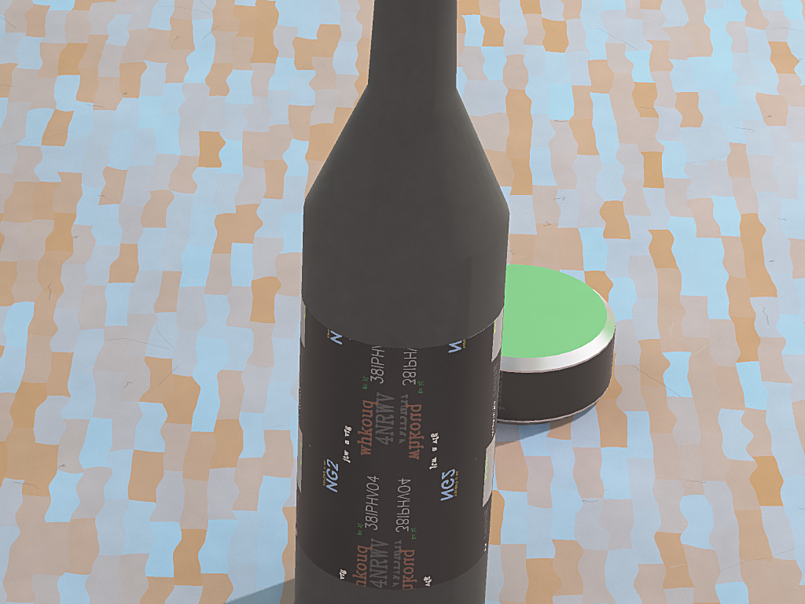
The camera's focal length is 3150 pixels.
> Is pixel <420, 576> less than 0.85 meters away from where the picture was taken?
no
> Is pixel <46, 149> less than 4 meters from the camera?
yes
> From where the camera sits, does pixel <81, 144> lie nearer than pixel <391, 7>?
no
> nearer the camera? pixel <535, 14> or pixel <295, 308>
pixel <295, 308>
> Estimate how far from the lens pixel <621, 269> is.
approx. 1.49 meters
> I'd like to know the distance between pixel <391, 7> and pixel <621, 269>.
approx. 0.41 meters
